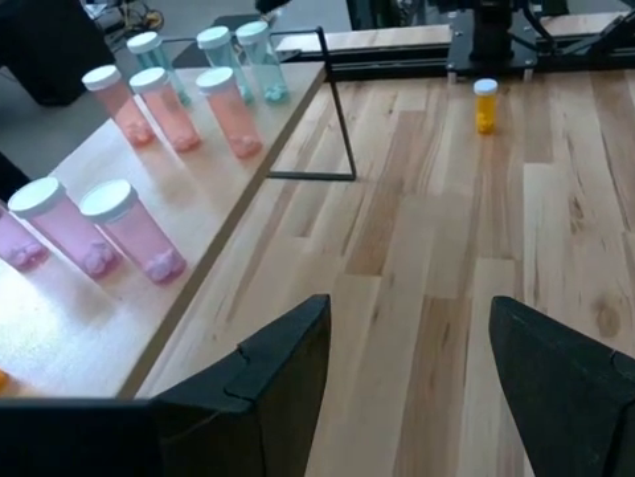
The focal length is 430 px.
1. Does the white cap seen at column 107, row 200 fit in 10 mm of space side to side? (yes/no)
no
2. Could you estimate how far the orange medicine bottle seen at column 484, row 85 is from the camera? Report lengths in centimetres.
50.1 cm
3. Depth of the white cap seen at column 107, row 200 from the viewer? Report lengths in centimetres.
20.8 cm
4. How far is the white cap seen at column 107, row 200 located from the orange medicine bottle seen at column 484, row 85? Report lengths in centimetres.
42.2 cm
